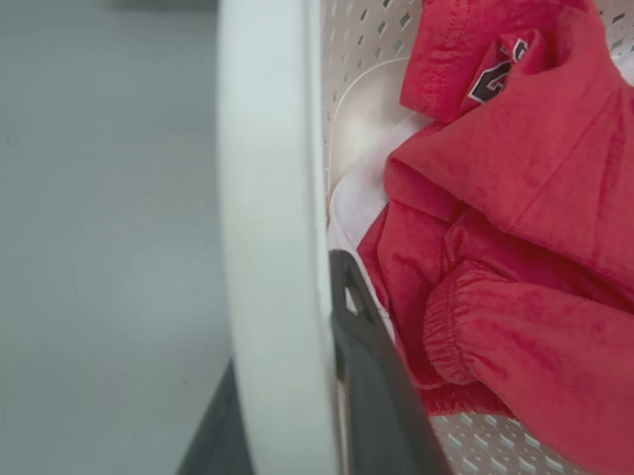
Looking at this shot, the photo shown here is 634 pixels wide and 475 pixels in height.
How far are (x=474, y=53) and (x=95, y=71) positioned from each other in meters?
0.19

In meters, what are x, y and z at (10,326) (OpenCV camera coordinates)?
(-0.148, 0.043, 0.189)

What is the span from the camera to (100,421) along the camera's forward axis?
18.7cm

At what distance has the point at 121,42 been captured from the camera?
215 millimetres

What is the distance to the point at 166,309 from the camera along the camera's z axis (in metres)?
0.20

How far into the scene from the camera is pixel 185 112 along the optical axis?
0.699 ft

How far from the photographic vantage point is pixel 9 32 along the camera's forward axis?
209 mm

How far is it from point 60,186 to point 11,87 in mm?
60

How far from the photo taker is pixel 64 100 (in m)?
0.21

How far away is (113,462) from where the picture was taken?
0.609 ft

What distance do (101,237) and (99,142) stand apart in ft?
0.16

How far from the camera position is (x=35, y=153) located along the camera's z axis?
202 mm

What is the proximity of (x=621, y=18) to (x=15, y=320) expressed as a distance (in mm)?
317

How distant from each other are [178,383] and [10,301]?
0.09 m

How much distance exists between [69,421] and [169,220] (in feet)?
0.35

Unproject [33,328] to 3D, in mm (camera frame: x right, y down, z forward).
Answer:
(-137, 44, 190)

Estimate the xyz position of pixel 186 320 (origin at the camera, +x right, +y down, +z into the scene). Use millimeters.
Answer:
(-64, 40, 197)

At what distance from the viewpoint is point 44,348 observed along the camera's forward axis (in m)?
0.19
